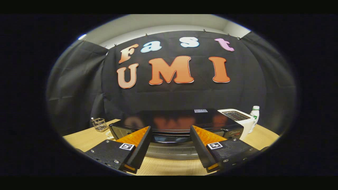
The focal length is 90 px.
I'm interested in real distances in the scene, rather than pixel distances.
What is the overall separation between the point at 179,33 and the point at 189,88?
777mm

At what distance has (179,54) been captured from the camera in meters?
0.72

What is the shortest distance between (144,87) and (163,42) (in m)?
0.60

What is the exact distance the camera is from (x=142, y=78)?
77.8 cm

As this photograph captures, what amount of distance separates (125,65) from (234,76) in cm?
117.7

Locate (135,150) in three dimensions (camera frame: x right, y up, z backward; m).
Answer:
(-0.039, -0.069, -0.069)

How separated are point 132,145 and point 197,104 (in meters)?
0.68

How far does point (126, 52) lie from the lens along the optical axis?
0.83 m

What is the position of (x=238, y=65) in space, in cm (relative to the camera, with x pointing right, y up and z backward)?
(70.6, 37.3, -62.2)

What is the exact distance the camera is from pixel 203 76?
0.68 metres

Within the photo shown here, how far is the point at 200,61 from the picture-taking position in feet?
2.23

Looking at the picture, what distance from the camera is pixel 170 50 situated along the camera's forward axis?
2.403ft

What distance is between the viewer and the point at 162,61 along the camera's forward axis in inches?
28.79

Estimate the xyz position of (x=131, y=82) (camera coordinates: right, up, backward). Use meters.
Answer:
(-0.418, 0.172, -0.806)

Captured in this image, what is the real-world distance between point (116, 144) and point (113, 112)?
3.294 ft

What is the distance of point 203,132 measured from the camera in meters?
0.12

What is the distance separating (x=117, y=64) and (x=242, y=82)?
1.46 m

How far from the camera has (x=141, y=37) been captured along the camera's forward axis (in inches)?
30.96
